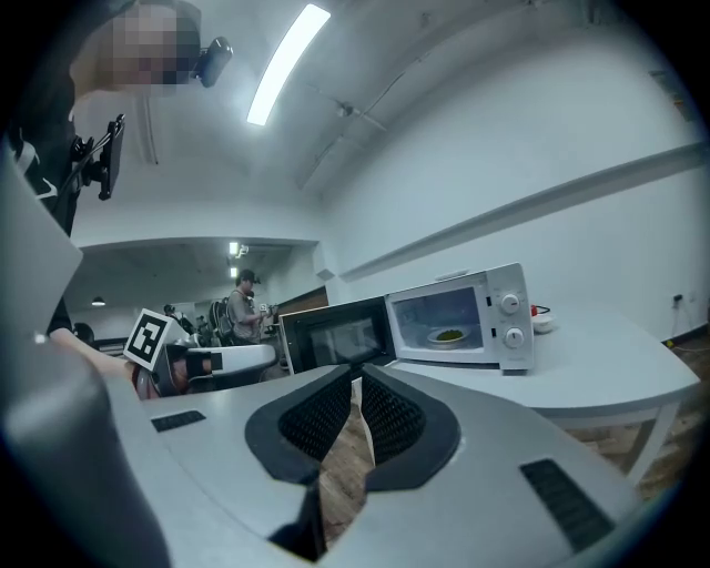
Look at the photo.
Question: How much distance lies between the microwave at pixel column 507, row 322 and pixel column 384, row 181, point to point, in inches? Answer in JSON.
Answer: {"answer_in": 81.0}

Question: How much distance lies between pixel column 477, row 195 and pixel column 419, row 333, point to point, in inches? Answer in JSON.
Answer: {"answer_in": 51.7}

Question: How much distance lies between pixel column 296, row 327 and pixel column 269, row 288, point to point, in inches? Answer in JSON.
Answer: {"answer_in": 206.9}

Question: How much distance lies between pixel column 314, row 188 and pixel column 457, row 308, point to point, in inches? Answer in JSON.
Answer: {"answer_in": 118.7}

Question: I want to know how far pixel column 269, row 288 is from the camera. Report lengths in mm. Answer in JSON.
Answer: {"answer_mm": 4982}

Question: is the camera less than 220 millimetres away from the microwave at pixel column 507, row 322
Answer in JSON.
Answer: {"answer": false}

